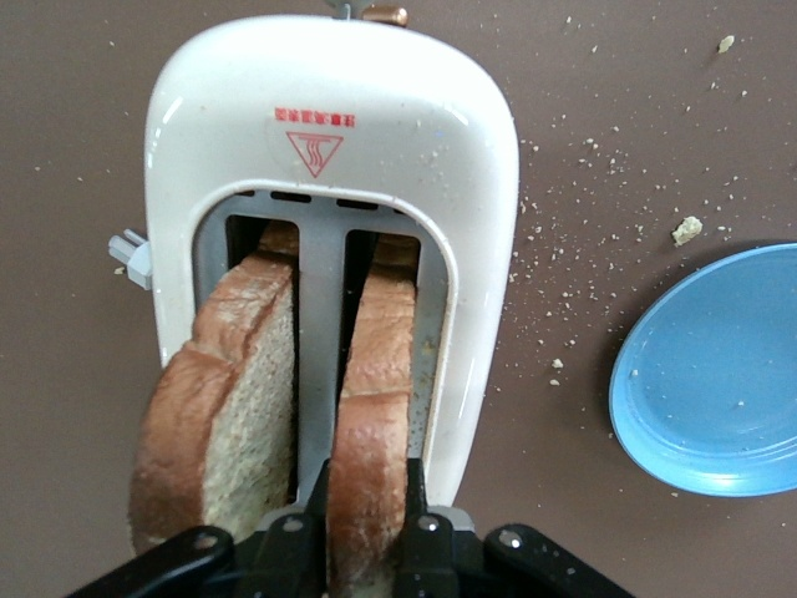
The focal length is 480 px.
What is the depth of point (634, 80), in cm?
27.4
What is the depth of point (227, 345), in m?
0.13
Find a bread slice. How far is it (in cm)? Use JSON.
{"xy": [369, 451], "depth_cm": 11.4}
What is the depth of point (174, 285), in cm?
17.0
